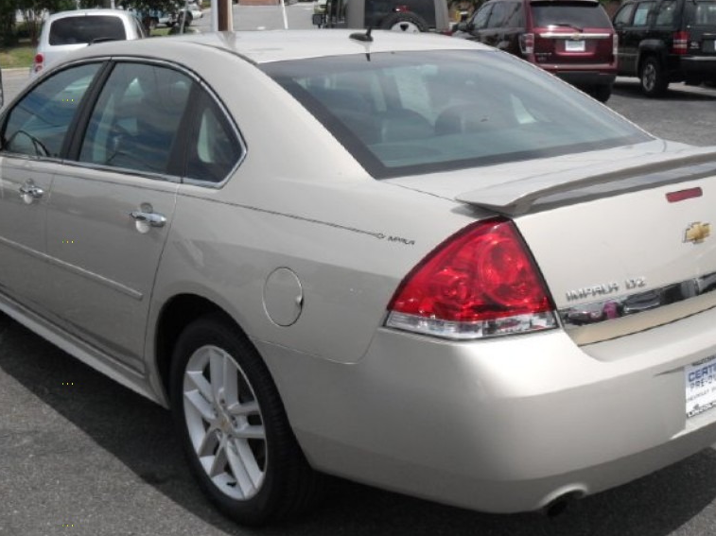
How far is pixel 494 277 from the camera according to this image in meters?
2.79

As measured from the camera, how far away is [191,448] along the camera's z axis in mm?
3682

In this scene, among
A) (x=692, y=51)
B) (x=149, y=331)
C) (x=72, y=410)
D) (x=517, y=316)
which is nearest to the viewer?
(x=517, y=316)

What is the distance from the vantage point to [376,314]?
9.37ft

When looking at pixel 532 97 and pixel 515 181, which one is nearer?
pixel 515 181

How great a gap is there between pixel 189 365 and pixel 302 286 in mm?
740

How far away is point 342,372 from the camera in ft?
9.64

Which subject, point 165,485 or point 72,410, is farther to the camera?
point 72,410

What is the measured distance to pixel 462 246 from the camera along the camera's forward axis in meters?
2.80

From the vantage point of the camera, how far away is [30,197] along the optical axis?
4548 mm

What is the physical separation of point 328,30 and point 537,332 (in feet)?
6.93

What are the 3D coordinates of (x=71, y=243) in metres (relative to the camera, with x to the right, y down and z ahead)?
(-1.11, -0.10, 4.20)

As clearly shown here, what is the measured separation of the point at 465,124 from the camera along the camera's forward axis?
3715mm

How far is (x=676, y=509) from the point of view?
11.8 ft

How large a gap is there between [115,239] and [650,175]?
6.15 ft

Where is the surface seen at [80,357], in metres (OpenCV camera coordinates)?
(-1.12, 0.36, 4.37)

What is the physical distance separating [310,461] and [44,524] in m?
1.01

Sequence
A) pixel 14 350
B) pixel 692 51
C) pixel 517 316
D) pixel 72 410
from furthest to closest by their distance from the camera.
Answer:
pixel 692 51, pixel 14 350, pixel 72 410, pixel 517 316

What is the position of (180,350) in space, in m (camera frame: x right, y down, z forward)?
(-0.59, 0.27, 3.61)

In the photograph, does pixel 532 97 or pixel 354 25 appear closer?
pixel 532 97

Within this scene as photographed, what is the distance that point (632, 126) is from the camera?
4.04m

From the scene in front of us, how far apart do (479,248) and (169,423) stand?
6.86ft

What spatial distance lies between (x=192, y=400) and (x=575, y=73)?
14.6 meters
